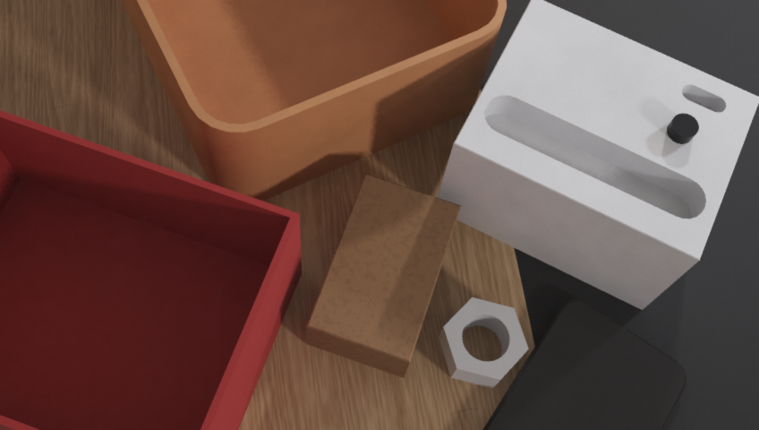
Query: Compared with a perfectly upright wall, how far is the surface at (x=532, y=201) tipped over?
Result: 0°
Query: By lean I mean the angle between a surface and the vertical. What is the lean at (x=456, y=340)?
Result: 90°
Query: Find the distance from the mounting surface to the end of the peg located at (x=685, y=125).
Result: 0.7 cm
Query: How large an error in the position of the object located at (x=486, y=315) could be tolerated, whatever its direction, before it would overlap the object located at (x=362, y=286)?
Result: 1.1 cm
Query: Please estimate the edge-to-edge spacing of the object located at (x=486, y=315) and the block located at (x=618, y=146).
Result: 4.0 cm
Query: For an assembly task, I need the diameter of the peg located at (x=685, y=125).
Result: 1.3 cm
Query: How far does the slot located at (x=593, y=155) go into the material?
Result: 1.8 cm
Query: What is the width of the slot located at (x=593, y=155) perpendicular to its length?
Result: 2.2 cm
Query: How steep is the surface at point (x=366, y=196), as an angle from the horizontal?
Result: 0°
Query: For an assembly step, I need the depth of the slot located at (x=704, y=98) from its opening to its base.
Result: 1.1 cm
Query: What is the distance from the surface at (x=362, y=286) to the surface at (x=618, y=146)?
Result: 14.3 cm
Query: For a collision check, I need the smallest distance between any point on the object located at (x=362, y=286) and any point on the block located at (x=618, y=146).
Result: 0.7 cm
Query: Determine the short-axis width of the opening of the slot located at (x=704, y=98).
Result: 1.0 cm
